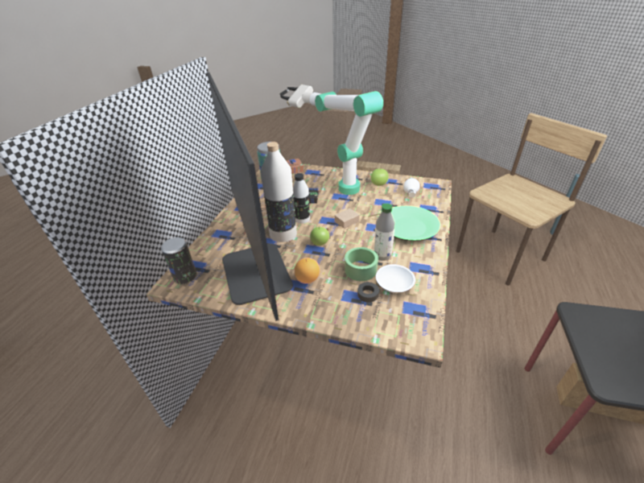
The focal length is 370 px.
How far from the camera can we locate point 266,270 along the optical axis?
2.231 ft

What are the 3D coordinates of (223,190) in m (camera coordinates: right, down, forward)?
(-0.466, -0.241, 1.731)

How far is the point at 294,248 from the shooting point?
45.06 inches

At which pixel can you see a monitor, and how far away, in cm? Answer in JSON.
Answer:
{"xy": [243, 260], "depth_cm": 109.2}

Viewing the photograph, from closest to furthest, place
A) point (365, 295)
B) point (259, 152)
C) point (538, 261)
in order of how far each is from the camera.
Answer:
1. point (365, 295)
2. point (259, 152)
3. point (538, 261)

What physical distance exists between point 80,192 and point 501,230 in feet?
8.42

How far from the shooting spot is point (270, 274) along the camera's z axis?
27.12 inches

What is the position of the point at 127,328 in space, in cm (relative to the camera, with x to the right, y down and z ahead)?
(-67.2, 29.9, 126.7)

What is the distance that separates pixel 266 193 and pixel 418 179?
675 millimetres

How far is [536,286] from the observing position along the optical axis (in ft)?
7.25

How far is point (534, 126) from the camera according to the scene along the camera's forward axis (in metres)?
2.13

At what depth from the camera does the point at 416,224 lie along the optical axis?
1.22 meters

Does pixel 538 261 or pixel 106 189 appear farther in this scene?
pixel 538 261

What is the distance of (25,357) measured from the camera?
1930mm

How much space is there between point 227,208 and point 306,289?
51.2cm

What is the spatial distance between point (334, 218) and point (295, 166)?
39.2cm

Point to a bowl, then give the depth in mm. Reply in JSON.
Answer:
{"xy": [395, 278], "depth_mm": 1020}

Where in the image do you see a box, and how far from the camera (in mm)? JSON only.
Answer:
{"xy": [346, 218], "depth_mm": 1214}

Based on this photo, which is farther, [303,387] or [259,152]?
[303,387]

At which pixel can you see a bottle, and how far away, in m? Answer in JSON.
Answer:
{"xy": [278, 196], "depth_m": 1.065}

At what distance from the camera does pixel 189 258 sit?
3.301ft
